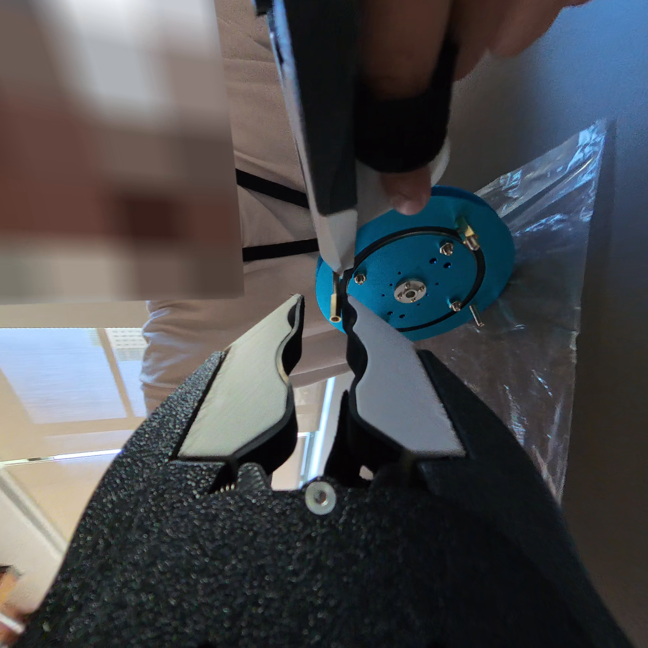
Of the spot at pixel x=8, y=603 and the disc at pixel x=421, y=245, which one is farther from the camera?
the spot at pixel x=8, y=603
Given the spot at pixel x=607, y=410 and the spot at pixel x=63, y=492, return the one farther from the camera.
the spot at pixel x=63, y=492
how about the spot at pixel x=573, y=359, is it farther than 0.07 metres from the camera
True or false?
true
Looking at this photo, is the spot at pixel x=361, y=435 or the spot at pixel x=637, y=352 farther from where the picture was taken?
the spot at pixel x=637, y=352
Estimate the distance from the camera to the spot at pixel x=350, y=12.
0.054 metres
